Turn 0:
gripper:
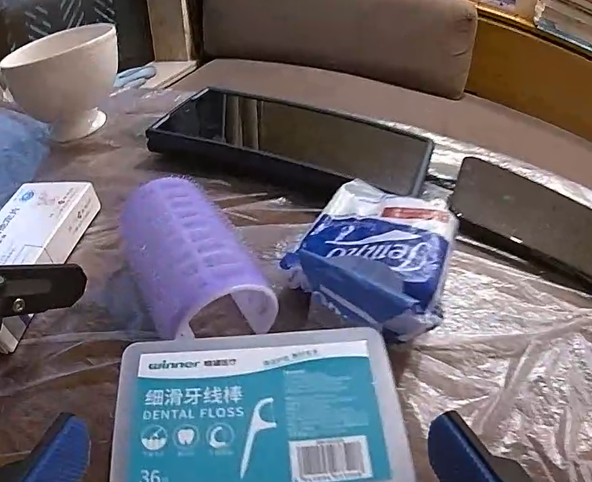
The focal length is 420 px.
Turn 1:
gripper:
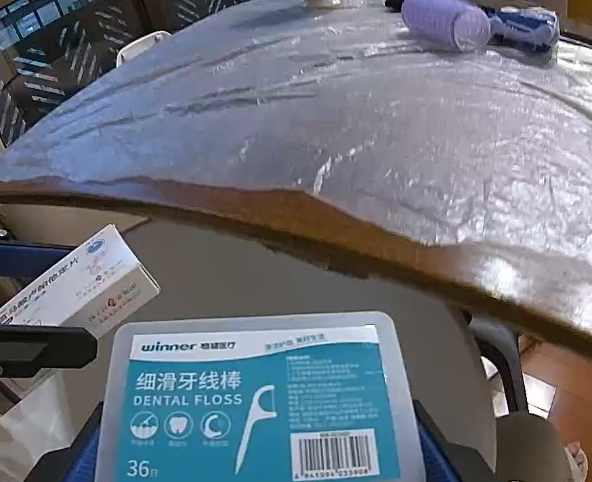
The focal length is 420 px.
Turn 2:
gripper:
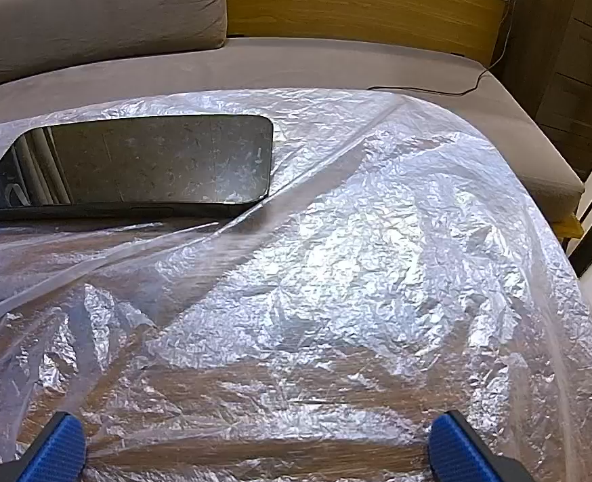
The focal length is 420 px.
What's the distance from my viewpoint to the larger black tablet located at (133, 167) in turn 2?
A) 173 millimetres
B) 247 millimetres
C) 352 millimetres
A) 173 millimetres
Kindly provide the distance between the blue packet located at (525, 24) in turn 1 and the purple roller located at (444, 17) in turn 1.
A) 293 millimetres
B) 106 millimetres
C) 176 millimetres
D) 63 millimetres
D) 63 millimetres
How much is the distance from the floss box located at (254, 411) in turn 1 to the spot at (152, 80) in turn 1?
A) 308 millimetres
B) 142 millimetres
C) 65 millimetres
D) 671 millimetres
A) 308 millimetres
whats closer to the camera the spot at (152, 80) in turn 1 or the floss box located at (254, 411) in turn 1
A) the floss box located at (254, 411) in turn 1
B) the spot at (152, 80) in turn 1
A) the floss box located at (254, 411) in turn 1
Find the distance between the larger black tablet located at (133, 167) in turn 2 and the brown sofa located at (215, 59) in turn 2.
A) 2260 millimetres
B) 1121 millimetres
B) 1121 millimetres
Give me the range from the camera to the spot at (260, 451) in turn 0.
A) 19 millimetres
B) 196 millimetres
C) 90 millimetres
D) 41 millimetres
C) 90 millimetres
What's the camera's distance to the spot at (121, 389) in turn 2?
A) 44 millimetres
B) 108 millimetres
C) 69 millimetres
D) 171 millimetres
B) 108 millimetres
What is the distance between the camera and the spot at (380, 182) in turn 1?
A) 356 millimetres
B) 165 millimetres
B) 165 millimetres
